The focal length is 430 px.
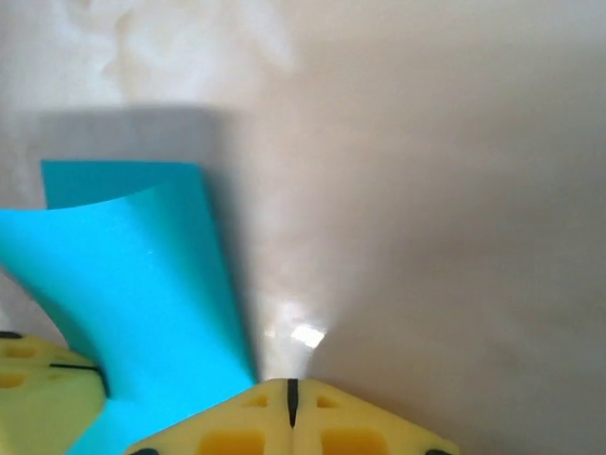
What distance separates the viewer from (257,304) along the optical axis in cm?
9.9

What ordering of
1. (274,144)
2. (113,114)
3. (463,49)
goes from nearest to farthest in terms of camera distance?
(463,49), (274,144), (113,114)

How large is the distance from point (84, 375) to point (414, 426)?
0.393ft

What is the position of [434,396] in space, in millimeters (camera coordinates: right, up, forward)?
(24, -31, 78)

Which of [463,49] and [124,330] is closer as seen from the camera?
[463,49]

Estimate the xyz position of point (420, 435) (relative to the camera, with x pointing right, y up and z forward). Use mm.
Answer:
(19, -33, 67)

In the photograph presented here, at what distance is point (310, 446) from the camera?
64 mm

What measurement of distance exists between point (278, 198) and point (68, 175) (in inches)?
3.39

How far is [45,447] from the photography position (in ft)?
0.424

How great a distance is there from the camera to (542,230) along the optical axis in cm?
6.3

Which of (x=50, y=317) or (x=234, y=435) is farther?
(x=50, y=317)

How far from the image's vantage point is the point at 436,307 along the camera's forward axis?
0.245ft

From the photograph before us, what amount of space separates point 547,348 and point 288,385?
0.047 meters

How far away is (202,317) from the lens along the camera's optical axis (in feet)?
0.343

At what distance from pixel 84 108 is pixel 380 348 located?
0.108m

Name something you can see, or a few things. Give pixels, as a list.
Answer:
- curled paper (152, 276)

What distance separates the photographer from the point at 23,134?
0.149m

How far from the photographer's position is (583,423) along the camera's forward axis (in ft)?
0.212
